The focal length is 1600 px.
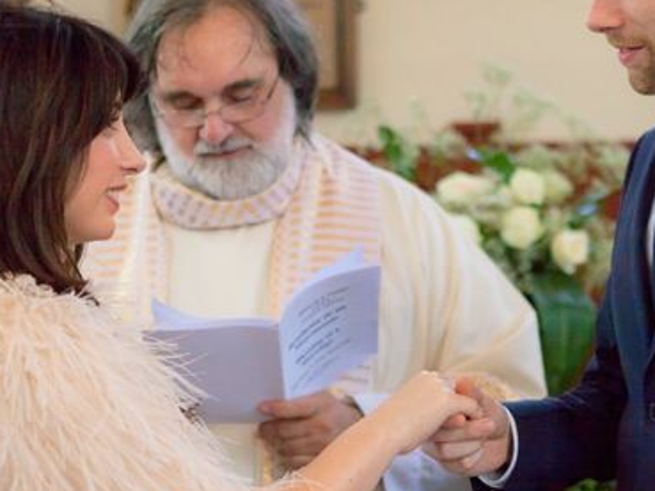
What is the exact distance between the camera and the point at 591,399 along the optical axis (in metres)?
2.51

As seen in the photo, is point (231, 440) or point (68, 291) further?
point (231, 440)

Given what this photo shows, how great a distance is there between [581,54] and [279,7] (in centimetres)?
188

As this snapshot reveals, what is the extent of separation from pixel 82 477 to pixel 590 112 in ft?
10.5

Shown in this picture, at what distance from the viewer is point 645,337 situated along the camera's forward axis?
7.35 feet

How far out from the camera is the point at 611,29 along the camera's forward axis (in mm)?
2250

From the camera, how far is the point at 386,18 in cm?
485

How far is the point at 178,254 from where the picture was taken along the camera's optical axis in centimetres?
309

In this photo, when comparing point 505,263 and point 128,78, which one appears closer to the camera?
point 128,78

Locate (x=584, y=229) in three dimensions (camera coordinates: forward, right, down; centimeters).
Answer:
(366, 59, -4)

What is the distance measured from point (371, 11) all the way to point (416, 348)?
1997mm

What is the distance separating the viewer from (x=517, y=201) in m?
3.63

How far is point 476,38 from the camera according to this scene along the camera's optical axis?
482 centimetres

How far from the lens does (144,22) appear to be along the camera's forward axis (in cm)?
305

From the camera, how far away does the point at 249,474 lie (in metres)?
2.90

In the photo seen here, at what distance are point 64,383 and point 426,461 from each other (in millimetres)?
1166

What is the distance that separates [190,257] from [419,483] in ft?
2.05

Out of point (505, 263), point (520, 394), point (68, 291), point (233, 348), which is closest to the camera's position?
point (68, 291)

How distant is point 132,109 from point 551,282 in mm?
1038

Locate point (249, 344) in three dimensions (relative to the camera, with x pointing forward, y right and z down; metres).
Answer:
(2.43, -0.12, 0.15)

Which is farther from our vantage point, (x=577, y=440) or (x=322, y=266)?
(x=322, y=266)

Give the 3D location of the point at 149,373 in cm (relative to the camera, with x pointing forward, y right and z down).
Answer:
(195, -21, 15)

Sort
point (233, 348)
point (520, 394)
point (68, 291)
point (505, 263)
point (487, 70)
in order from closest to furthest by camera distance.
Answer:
point (68, 291) < point (233, 348) < point (520, 394) < point (505, 263) < point (487, 70)
